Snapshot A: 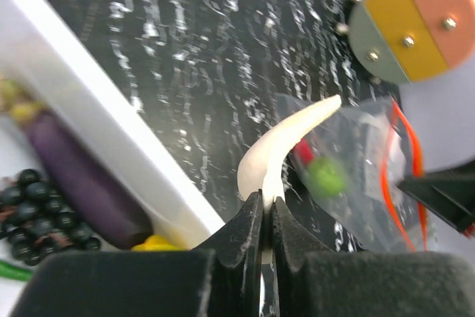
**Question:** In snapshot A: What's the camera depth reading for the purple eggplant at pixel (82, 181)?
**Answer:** 27.8 cm.

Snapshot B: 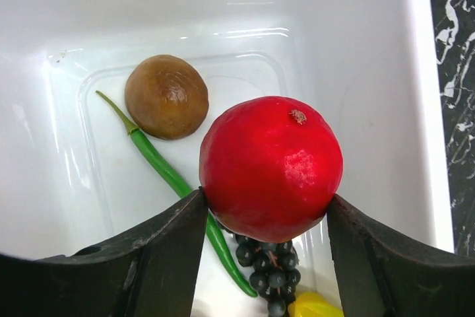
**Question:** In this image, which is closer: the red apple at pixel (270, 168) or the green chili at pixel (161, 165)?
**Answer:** The red apple.

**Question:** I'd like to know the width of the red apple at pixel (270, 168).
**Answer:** 6.5 cm.

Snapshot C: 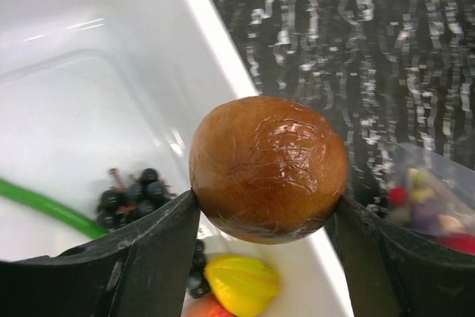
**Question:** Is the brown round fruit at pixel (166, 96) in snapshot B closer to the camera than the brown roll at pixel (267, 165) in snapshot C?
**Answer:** No.

